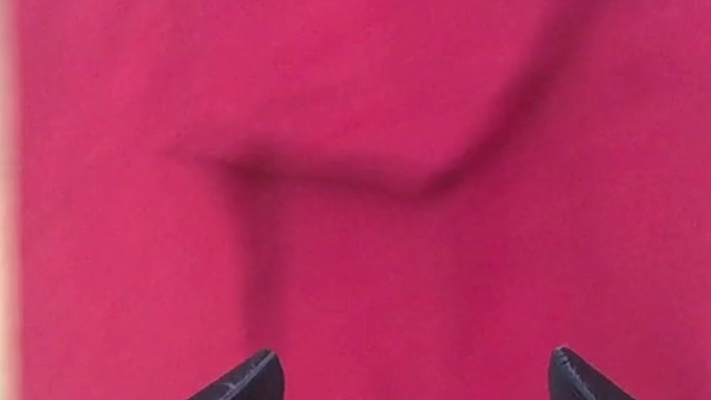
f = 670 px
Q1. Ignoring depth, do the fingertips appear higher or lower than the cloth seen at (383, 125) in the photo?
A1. Lower

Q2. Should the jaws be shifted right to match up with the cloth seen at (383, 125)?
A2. No

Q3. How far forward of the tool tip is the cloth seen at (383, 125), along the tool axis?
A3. Approx. 4.3 inches

